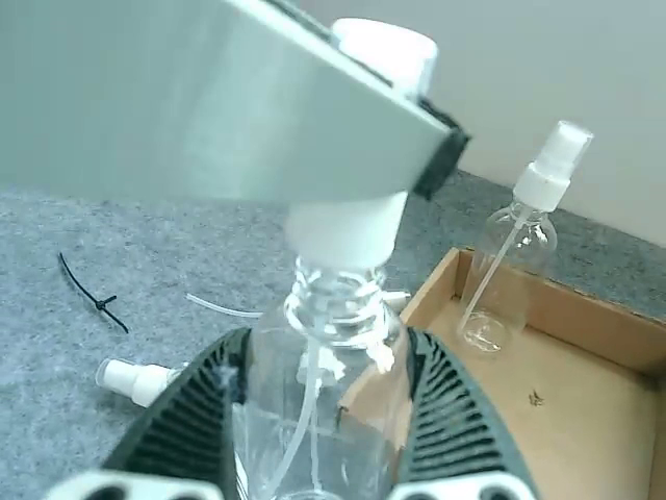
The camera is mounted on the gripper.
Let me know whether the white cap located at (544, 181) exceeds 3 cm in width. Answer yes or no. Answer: no
